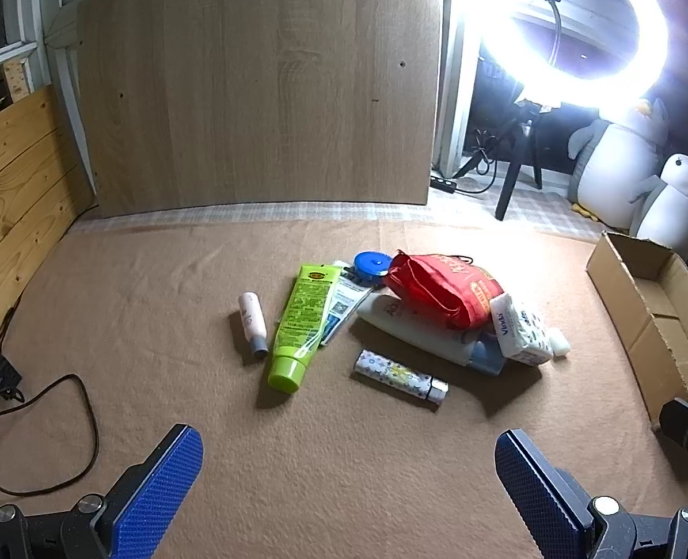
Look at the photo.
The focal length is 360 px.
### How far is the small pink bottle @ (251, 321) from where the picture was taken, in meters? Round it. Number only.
0.32

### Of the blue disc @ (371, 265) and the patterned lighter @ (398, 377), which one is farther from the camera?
blue disc

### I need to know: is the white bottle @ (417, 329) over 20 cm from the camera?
Yes

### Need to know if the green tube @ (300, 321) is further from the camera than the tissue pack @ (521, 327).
Yes

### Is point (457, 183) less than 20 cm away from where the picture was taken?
No

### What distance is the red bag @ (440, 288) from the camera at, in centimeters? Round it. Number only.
29

